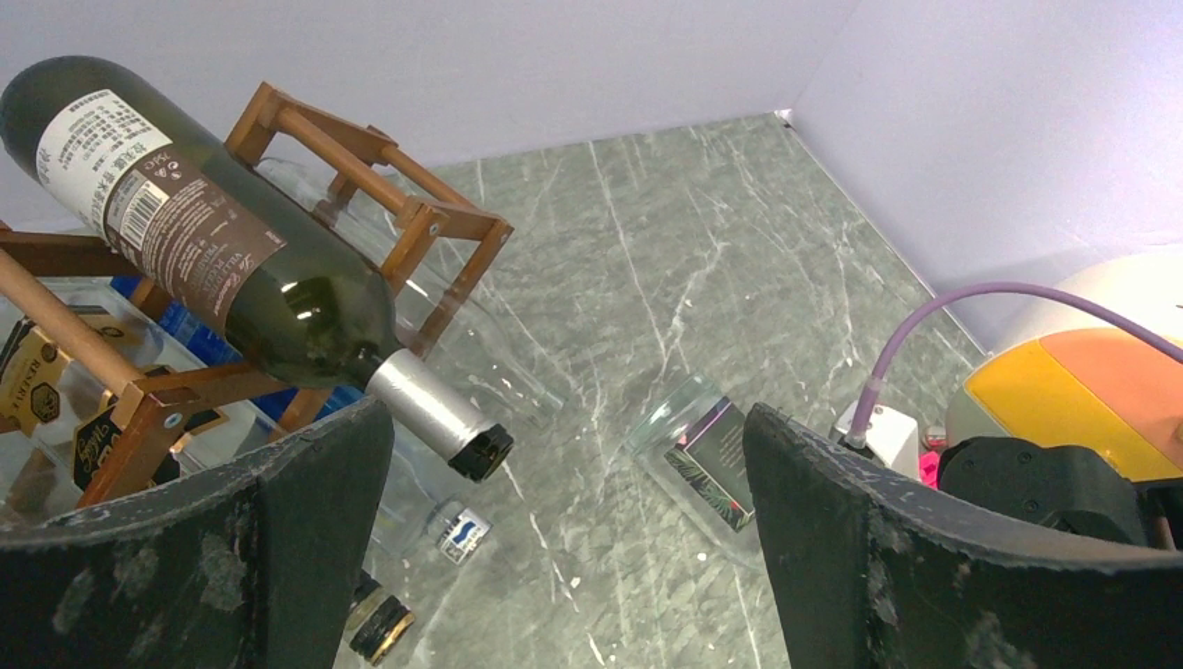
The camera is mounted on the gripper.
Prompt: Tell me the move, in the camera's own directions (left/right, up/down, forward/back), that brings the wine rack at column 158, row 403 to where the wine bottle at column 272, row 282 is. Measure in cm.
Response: 3.2 centimeters to the right, 5.0 centimeters up, 2.5 centimeters forward

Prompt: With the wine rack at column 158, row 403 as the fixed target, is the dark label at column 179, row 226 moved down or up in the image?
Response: down

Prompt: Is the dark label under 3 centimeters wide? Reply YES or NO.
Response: NO

